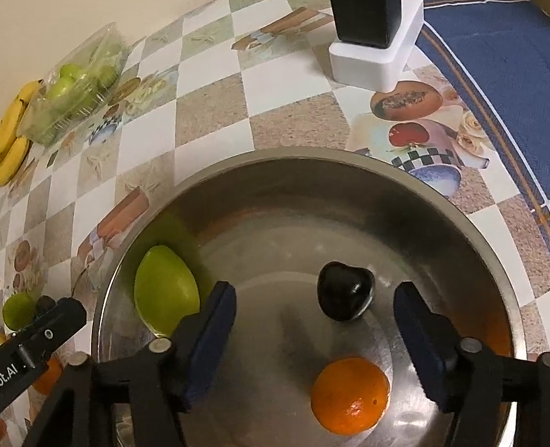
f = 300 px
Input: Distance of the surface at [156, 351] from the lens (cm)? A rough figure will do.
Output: Depth: 7 cm.
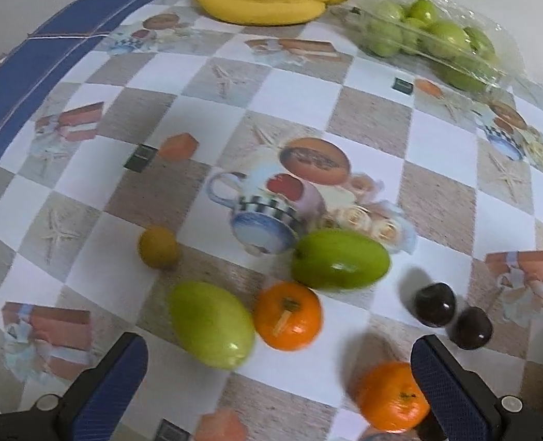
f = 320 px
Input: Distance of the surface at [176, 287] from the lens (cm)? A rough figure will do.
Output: Depth: 16 cm.
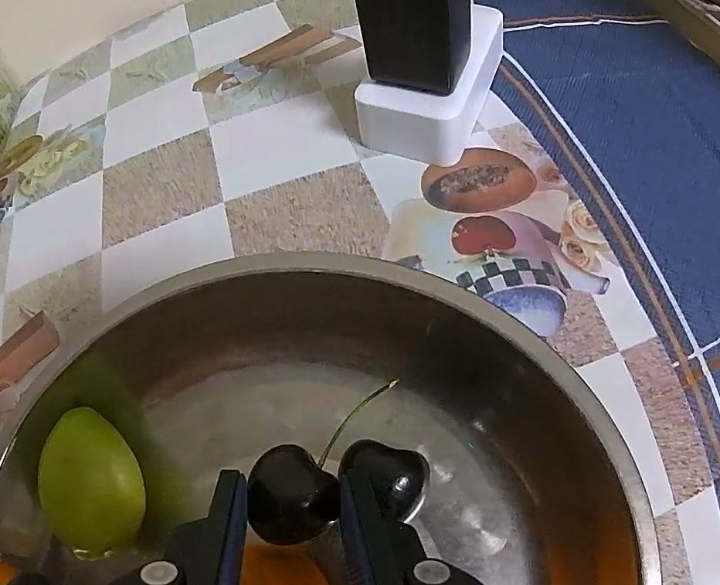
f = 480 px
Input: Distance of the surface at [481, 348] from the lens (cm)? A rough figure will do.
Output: Depth: 14 cm.
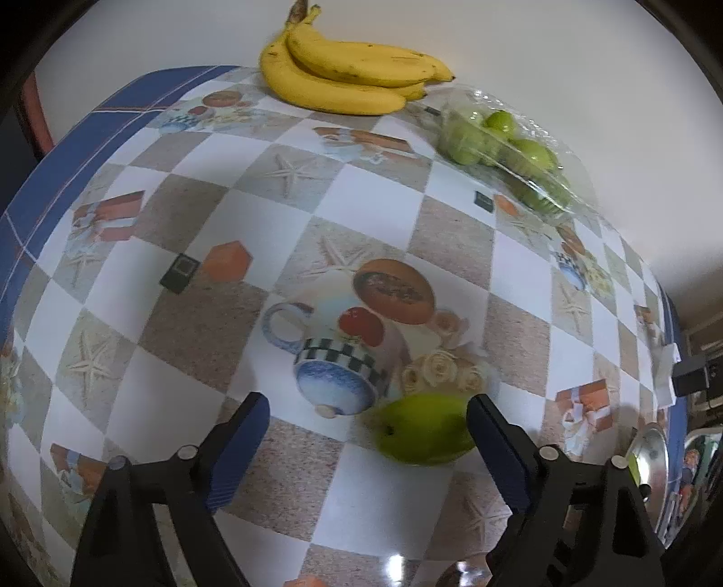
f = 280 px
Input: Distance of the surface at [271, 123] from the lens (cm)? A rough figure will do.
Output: Depth: 20 cm.
